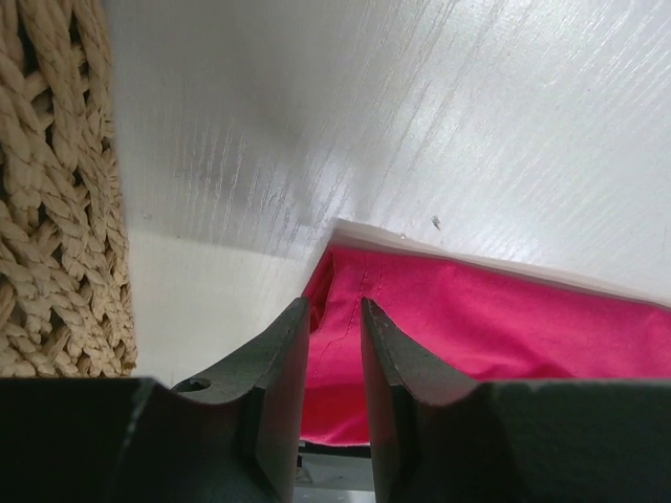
**If the gripper heads right from where it is now, is it moving away from the pink cloth @ <495, 325>? Return a boolean.**
false

**Which direction, right or left, gets the pink cloth @ <495, 325> over to the woven basket @ <66, 319>?**
left

**Is the pink cloth @ <495, 325> closer to the camera or farther from it than the woven basket @ <66, 319>?**
farther

